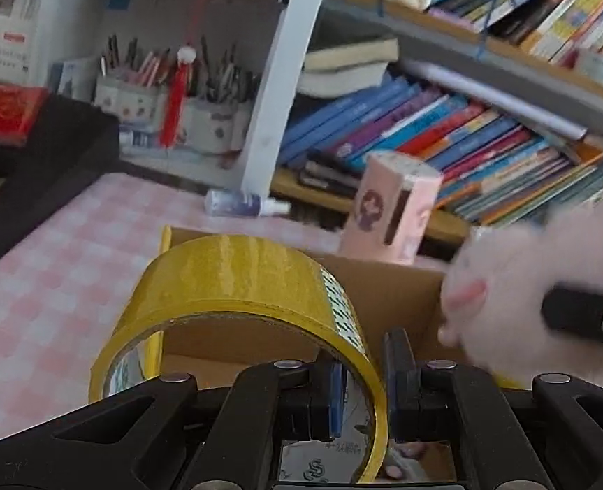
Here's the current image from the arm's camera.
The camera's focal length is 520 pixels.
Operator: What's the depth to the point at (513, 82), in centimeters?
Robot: Depth: 78.1 centimeters.
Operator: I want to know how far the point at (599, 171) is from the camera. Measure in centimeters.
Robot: Approximately 78.5 centimeters.
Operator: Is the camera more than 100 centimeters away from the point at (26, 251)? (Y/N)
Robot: N
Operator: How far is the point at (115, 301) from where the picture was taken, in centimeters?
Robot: Around 46.9 centimeters.
